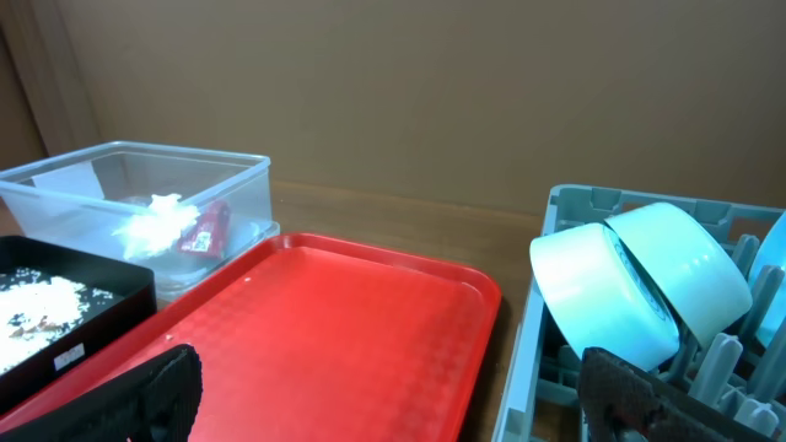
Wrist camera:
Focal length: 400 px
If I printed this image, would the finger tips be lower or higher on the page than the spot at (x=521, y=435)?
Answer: higher
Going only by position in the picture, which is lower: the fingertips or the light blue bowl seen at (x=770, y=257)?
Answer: the fingertips
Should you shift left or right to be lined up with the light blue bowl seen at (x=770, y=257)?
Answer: right
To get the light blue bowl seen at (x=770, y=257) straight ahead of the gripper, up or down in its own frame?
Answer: down
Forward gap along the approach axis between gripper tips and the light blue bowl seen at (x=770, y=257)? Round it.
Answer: ~22 centimetres
